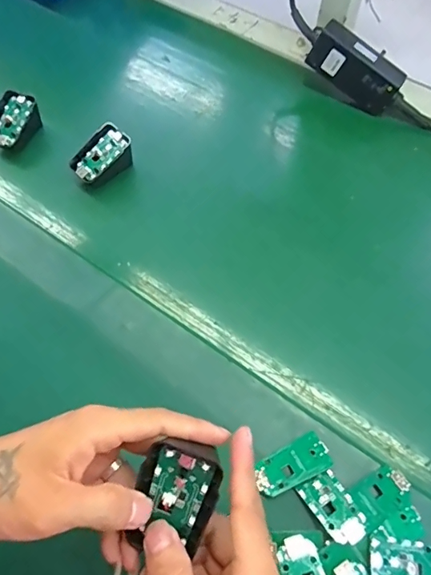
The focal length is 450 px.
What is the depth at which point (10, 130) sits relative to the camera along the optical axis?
1.728 feet

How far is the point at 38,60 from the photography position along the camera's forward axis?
0.692 metres

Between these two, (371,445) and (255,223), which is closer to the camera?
(371,445)

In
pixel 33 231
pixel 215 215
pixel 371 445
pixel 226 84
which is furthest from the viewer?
pixel 215 215

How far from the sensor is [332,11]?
21.38 inches

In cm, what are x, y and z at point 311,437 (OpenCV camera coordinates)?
(8.0, 12.6, 37.3)

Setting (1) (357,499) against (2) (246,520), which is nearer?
(2) (246,520)

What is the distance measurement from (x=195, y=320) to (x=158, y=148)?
349 mm

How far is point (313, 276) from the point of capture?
0.736 metres

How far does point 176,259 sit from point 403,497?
19.56 inches

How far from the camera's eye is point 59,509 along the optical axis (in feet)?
0.738

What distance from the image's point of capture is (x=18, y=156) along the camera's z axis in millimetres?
543

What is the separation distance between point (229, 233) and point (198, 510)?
1.743ft

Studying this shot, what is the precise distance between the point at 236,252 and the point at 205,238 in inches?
2.27

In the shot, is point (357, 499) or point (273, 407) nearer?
point (357, 499)

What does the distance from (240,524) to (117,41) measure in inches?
27.57

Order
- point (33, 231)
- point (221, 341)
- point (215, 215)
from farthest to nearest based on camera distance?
1. point (215, 215)
2. point (33, 231)
3. point (221, 341)

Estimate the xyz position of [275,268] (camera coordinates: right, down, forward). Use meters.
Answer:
(0.100, -0.031, 0.746)

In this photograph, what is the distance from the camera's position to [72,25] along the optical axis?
0.699 metres

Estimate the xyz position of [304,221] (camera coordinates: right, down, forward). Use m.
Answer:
(0.144, -0.107, 0.725)

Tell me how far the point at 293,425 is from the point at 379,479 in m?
0.078

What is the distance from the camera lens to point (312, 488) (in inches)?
13.92

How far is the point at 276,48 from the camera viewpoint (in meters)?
0.641
